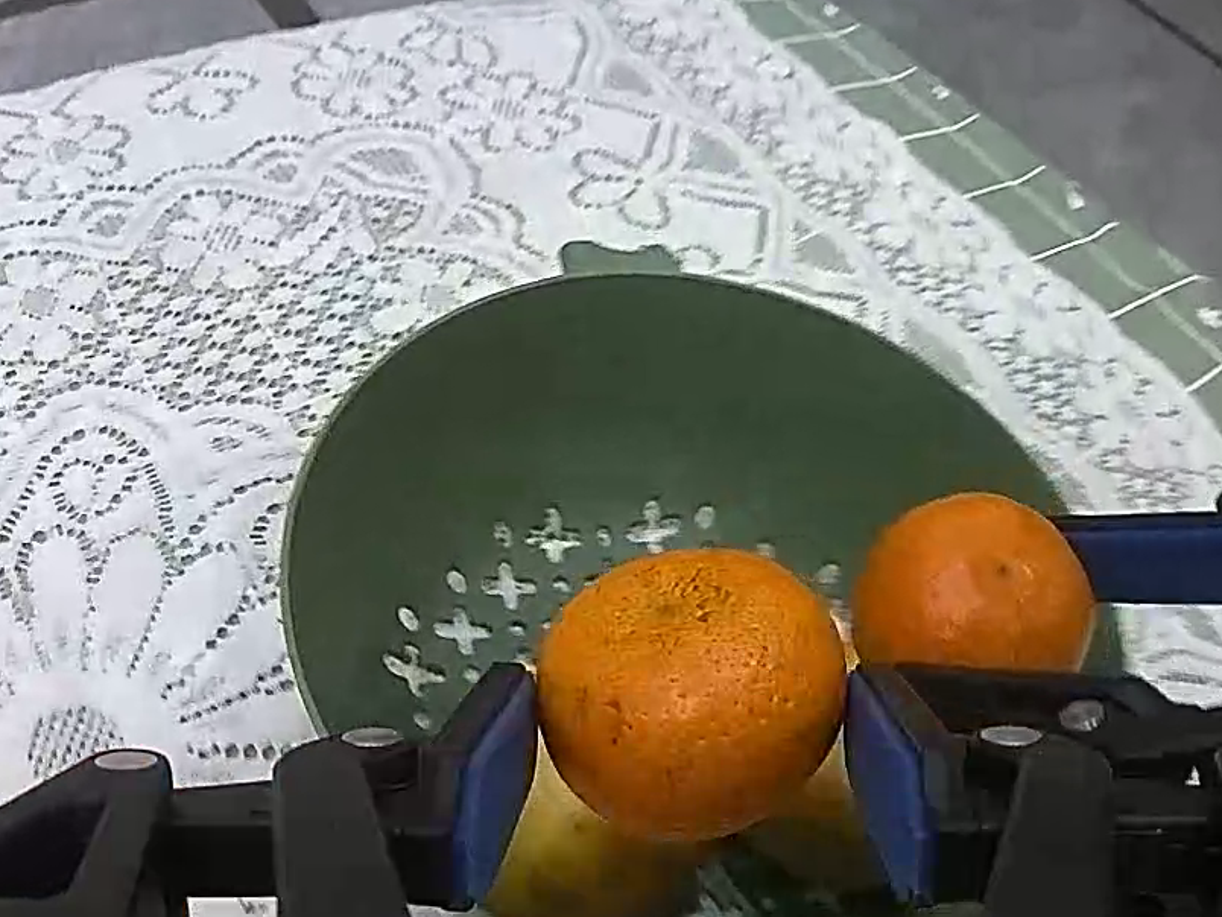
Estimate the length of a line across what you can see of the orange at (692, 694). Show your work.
Real span: about 4.0 cm
Endpoints: (692, 551), (692, 840)
Span in pixels = 840 - 551 = 289 px
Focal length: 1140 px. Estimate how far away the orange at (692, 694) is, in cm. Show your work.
Depth = focal length * real span / span in pixels = 1140 * 4.0 / 289 = 15.8 cm
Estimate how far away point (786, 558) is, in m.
0.354
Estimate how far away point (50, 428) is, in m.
0.324
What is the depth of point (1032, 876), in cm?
7.9
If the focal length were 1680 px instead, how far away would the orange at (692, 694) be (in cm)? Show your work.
Depth = focal length * real span / span in pixels = 1680 * 4.0 / 289 = 23.3 cm
